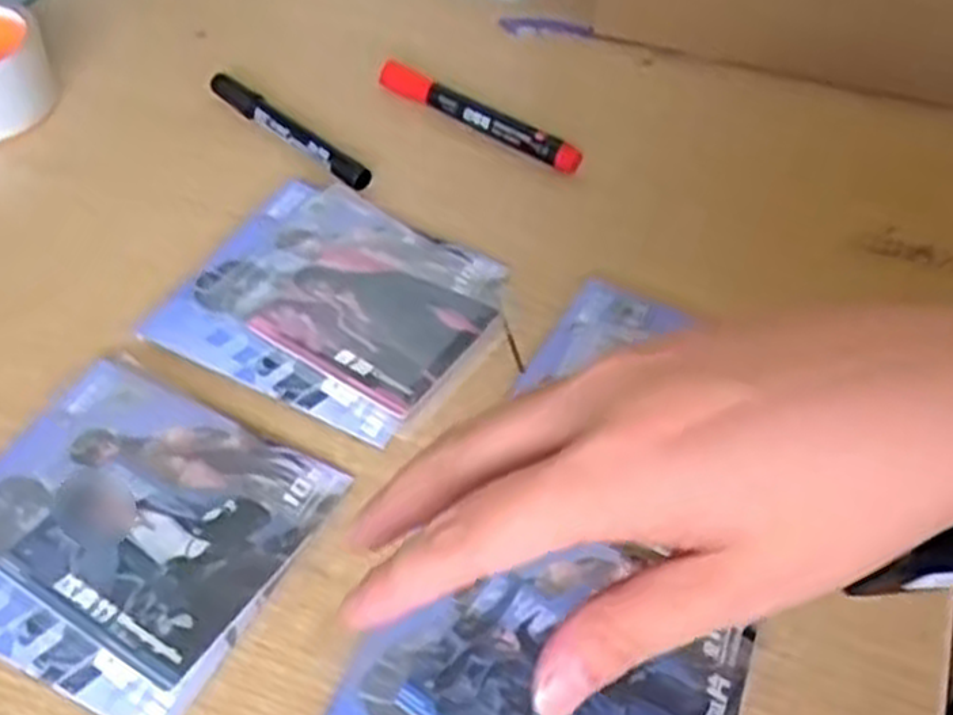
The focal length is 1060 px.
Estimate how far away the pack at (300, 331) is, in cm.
52.3
